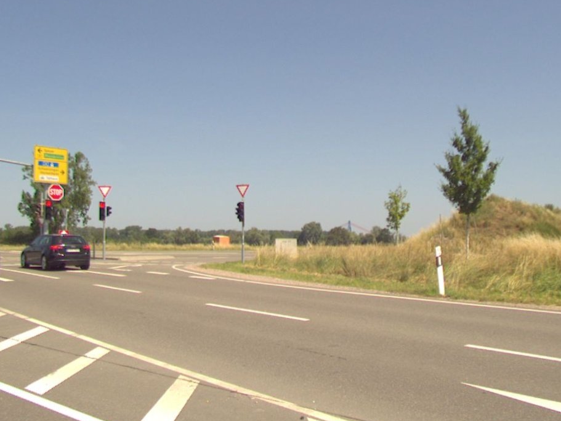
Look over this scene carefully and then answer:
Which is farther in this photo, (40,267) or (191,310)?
(40,267)

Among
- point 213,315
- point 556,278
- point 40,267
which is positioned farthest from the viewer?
point 40,267

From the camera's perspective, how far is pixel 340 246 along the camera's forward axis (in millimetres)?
23164

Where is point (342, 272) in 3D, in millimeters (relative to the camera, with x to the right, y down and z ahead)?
(2193, 2131, 21826)

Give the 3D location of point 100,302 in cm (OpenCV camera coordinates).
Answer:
(-381, 189, 1295)

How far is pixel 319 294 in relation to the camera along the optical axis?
1454 cm

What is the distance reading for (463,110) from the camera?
22.2m

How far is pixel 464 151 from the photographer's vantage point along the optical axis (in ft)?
72.0

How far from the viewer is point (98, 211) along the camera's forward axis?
37351 millimetres

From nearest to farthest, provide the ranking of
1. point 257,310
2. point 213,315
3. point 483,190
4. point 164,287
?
point 213,315
point 257,310
point 164,287
point 483,190

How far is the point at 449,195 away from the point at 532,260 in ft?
17.2

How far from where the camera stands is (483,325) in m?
9.37

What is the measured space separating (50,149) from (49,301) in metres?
23.9

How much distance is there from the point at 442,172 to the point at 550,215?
38.8 meters

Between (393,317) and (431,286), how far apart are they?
7.01 meters

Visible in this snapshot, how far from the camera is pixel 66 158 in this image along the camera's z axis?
35790 millimetres

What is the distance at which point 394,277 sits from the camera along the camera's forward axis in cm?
1922

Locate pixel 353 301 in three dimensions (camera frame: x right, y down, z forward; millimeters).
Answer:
(1565, 1875, 13040)

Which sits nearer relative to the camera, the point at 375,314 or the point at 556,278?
the point at 375,314

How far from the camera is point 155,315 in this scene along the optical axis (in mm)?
10868

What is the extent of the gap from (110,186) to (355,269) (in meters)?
21.7

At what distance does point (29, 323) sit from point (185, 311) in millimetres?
2711

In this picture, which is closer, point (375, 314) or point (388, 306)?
point (375, 314)
